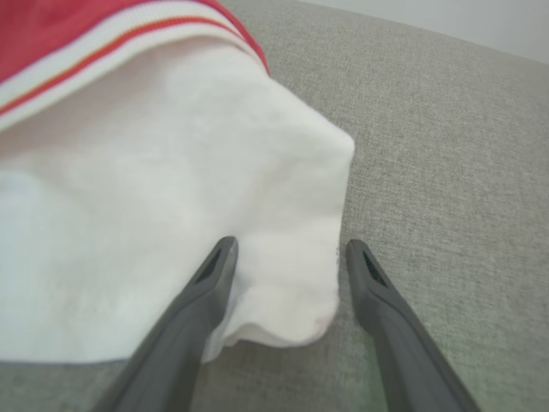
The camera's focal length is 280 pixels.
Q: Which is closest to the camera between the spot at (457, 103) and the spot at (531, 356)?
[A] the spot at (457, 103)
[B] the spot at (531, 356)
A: [B] the spot at (531, 356)
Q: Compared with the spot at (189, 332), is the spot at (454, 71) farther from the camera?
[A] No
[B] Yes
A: [B] Yes
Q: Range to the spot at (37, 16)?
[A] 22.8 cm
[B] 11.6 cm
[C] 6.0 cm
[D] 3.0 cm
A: [B] 11.6 cm
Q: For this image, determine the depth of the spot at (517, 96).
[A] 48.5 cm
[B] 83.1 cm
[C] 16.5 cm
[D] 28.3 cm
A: [C] 16.5 cm
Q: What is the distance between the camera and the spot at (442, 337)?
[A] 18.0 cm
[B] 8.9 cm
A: [B] 8.9 cm
